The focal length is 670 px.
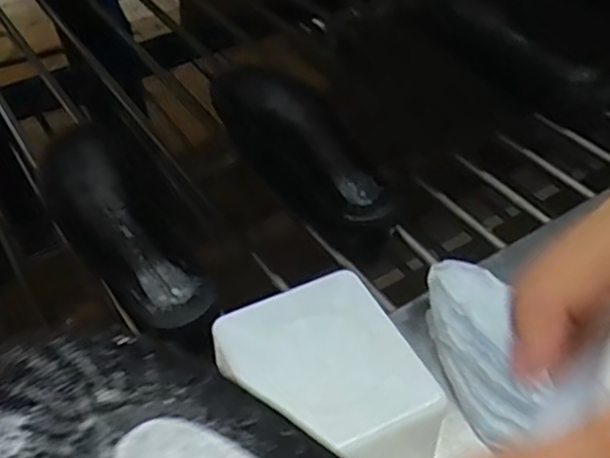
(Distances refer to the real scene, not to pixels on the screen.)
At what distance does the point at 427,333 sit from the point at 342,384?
17.3 centimetres

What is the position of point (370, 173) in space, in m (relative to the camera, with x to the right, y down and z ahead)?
(0.061, -0.051, 0.622)

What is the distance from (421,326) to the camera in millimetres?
523

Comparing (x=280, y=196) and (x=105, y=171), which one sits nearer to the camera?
(x=105, y=171)

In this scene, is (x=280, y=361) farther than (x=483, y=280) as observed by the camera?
No

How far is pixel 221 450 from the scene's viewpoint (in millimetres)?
148

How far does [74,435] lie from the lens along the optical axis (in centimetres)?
13.7

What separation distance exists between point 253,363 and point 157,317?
0.17 metres

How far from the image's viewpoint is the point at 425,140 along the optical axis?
92.6 cm

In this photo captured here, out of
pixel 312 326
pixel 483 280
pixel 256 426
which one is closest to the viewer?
pixel 256 426

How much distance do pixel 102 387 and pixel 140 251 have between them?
412 mm

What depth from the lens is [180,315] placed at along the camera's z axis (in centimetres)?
51.6

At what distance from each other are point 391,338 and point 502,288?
13.2 cm

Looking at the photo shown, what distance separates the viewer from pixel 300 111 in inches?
26.53

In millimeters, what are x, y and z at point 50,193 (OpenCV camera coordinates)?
(-232, -32, 602)

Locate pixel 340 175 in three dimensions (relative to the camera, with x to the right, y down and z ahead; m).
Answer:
(0.033, -0.050, 0.623)

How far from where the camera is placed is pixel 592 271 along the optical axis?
0.16 meters

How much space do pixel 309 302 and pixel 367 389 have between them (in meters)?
0.07

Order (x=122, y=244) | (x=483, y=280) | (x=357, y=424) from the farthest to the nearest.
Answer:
(x=122, y=244) → (x=483, y=280) → (x=357, y=424)

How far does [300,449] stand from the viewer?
16.4 centimetres

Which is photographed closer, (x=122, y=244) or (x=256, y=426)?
(x=256, y=426)

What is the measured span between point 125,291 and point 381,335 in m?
0.24

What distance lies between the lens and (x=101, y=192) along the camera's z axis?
590mm
